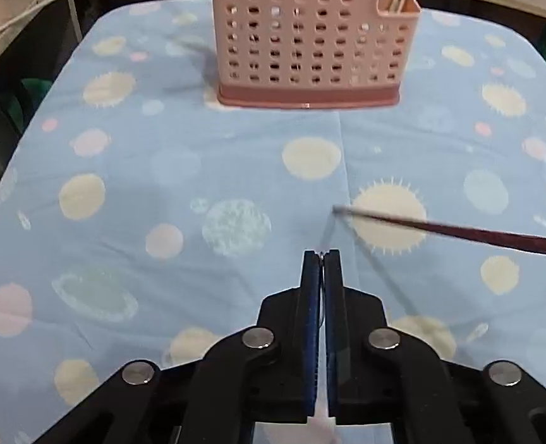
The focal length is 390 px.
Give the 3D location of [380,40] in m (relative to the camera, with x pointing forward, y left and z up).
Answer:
(0.314, -0.095, 0.162)

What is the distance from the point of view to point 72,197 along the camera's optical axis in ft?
1.01

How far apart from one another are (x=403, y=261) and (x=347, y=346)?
214mm

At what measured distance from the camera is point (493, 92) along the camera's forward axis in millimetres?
393

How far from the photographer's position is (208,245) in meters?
0.29

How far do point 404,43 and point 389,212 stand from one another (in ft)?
0.52

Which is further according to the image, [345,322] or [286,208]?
[286,208]

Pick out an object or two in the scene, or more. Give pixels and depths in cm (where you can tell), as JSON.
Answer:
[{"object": "light blue planet-print cloth", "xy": [169, 193], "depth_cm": 31.4}, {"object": "chopstick", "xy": [473, 233]}, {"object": "pink perforated utensil basket", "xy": [314, 43], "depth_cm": 30.9}]

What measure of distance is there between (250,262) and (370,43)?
21.5cm

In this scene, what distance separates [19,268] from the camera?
271 mm

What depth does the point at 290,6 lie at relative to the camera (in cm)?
27.8

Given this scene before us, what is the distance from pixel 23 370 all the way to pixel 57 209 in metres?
0.14

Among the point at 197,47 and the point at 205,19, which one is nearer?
the point at 197,47

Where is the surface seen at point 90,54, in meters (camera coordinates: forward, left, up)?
(0.424, 0.240, 0.200)

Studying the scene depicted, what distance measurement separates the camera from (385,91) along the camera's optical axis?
363mm

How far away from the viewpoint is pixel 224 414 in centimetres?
6.3

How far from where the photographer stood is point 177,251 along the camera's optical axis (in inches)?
11.28

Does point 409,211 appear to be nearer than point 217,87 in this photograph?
Yes
